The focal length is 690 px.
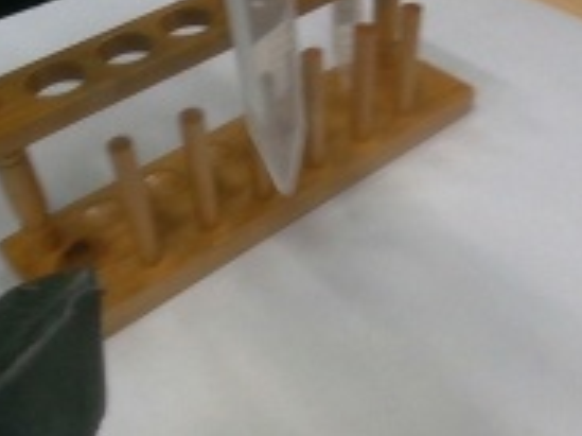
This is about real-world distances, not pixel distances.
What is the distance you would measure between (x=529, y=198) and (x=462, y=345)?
0.311 ft

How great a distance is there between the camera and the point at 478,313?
277mm

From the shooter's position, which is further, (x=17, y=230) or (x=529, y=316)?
(x=17, y=230)

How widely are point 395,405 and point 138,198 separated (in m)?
0.123

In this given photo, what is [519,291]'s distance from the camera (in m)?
0.285

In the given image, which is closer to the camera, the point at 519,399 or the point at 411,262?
the point at 519,399

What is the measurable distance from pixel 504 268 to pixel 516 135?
9.6 centimetres

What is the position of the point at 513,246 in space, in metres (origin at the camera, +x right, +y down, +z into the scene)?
(0.098, 0.013, 0.303)

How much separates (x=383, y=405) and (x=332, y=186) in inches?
4.51

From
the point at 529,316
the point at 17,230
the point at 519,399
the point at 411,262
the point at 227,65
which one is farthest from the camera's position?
the point at 227,65

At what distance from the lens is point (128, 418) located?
0.823ft

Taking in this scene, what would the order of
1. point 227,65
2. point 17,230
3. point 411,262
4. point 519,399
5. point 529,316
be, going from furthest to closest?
point 227,65 → point 17,230 → point 411,262 → point 529,316 → point 519,399

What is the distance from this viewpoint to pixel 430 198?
33.0 centimetres

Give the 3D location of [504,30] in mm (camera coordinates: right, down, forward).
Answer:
(134, -117, 440)

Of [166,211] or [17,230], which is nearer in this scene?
[166,211]

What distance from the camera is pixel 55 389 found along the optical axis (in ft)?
0.261

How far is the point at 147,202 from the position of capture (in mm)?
268

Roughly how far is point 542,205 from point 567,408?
0.110 m

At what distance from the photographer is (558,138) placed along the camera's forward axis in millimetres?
357

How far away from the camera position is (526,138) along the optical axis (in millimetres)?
359

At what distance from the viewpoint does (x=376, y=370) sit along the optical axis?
26.0 cm

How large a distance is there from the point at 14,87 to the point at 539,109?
26.4cm

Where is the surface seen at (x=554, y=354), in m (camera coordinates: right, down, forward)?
(0.101, 0.053, 0.260)
